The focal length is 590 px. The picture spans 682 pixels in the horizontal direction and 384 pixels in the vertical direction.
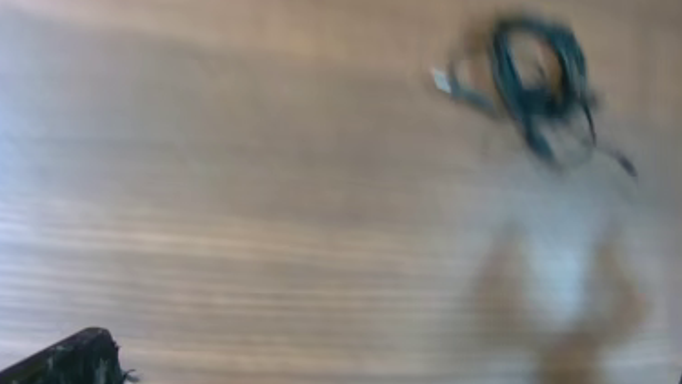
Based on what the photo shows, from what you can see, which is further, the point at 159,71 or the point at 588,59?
the point at 588,59

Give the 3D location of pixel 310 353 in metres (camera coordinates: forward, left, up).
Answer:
(0.437, 0.021, -0.116)

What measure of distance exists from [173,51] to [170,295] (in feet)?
0.554

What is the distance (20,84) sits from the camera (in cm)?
40.0

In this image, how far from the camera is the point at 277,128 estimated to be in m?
0.443

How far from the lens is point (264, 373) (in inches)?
16.82

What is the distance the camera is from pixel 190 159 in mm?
424

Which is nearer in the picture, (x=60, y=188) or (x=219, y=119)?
(x=60, y=188)

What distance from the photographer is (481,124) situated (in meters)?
0.492

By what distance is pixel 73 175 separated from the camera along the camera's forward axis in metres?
0.403

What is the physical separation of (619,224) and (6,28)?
1.668 ft

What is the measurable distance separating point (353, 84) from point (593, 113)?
0.771 ft

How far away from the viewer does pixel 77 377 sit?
91mm

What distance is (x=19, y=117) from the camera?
0.398m

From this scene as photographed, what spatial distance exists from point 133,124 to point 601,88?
1.335 ft

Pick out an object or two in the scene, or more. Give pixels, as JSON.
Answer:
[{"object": "cables", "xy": [539, 82]}]

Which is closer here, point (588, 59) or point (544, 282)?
point (544, 282)

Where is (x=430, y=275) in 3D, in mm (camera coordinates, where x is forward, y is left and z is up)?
(468, -72, -66)
